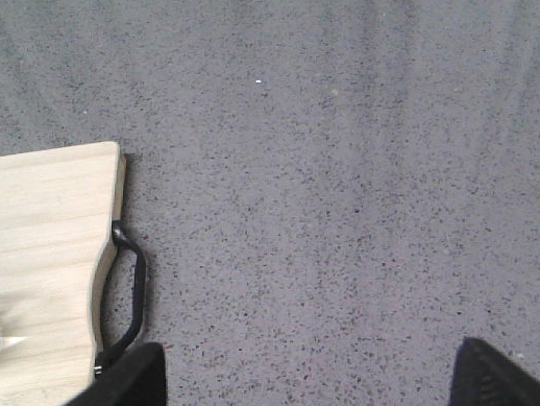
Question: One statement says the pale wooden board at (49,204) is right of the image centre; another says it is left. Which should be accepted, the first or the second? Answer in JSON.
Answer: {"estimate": "the second"}

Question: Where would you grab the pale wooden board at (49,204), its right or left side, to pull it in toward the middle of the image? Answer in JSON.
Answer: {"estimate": "right"}

